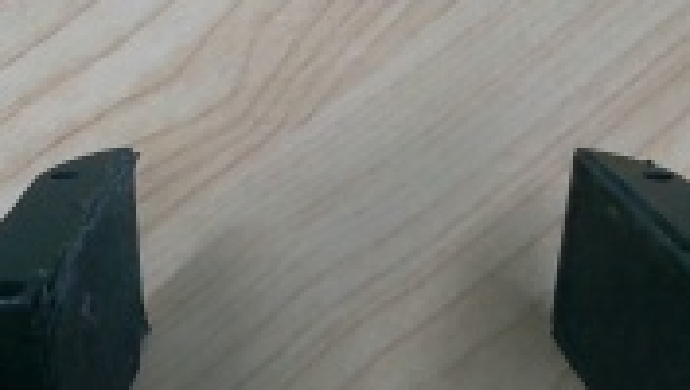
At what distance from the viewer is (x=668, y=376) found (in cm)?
7.8

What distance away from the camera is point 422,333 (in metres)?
0.107

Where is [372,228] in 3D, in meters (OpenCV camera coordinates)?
(0.003, 0.005, 0.114)

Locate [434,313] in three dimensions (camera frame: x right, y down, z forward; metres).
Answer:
(0.011, 0.015, 0.109)

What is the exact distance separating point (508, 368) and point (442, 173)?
29 mm

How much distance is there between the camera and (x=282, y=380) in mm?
103

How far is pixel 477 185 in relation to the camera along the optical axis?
11.8cm

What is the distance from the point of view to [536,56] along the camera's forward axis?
0.130m

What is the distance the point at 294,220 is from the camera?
11.4 cm

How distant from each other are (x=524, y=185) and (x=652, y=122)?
23 millimetres

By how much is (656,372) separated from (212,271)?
2.19 inches

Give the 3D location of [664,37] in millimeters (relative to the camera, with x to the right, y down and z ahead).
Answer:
(49, -24, 133)

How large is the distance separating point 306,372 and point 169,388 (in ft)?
0.055

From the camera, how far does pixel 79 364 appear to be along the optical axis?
74 mm

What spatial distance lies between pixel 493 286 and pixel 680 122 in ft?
0.130

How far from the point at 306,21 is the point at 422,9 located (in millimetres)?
18

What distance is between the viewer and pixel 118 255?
88mm

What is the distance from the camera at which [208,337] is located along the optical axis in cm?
10.5
